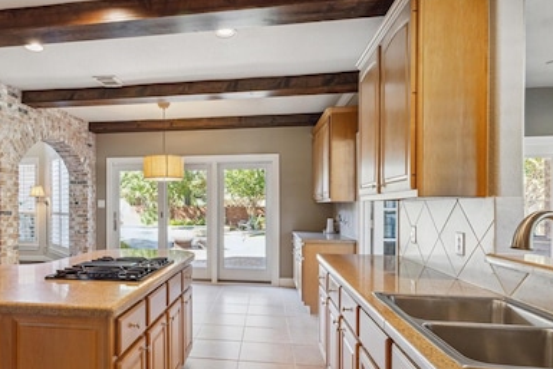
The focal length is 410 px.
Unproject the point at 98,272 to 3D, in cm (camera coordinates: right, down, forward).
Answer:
(-99, 49, 211)

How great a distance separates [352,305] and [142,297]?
3.48 feet

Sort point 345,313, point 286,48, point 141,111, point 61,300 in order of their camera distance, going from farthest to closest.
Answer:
point 141,111
point 286,48
point 345,313
point 61,300

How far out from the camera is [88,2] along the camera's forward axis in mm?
2566

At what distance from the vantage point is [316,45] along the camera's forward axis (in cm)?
356

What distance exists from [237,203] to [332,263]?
364 cm

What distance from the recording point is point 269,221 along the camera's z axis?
6508 millimetres

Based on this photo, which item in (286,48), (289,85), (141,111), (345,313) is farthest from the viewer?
(141,111)

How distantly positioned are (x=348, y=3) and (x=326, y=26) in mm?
712

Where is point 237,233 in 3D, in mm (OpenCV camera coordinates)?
(-654, 785, 6482)

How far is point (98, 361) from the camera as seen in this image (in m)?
1.51

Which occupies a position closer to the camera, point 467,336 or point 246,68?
point 467,336

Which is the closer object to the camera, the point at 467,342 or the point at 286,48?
the point at 467,342

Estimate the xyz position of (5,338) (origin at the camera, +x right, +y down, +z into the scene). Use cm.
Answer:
(-112, 63, 149)

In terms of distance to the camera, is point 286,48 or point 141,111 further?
point 141,111

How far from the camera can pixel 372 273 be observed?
2.56m

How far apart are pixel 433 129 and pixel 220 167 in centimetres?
477

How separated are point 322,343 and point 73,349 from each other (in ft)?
7.10

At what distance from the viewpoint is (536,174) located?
3135mm

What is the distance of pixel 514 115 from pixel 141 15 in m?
2.09

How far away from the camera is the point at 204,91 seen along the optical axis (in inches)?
174

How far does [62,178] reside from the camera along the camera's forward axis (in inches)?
314

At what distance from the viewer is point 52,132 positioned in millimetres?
5039
